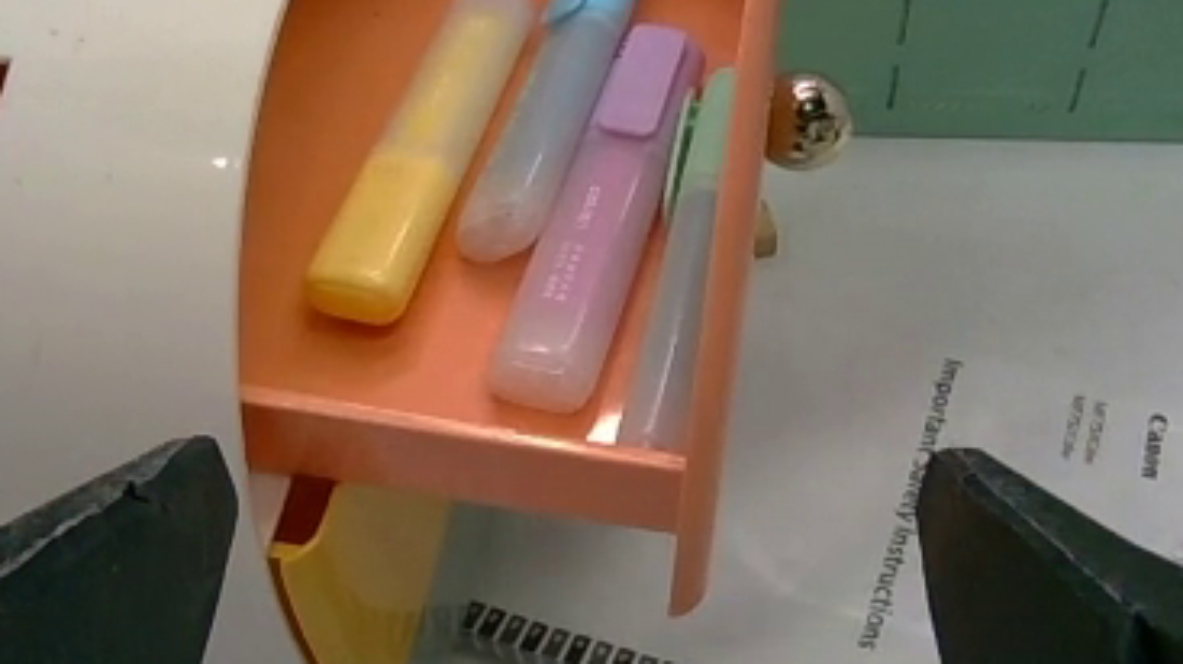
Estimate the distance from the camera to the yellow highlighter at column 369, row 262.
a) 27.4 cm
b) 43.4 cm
a
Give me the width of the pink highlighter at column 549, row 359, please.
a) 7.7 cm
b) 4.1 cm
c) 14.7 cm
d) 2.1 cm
d
